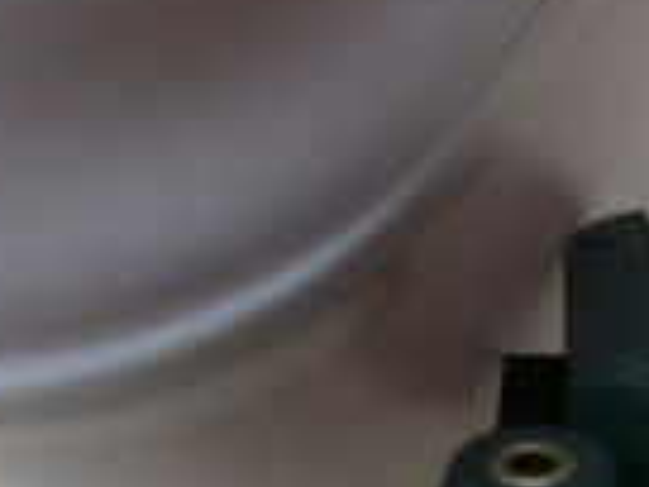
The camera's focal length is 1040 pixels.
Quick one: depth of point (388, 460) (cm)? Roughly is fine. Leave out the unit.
12
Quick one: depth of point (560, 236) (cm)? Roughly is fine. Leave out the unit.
11
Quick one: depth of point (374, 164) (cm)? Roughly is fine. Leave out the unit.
8
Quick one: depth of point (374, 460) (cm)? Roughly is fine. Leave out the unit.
11
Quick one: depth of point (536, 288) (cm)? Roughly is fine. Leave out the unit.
12
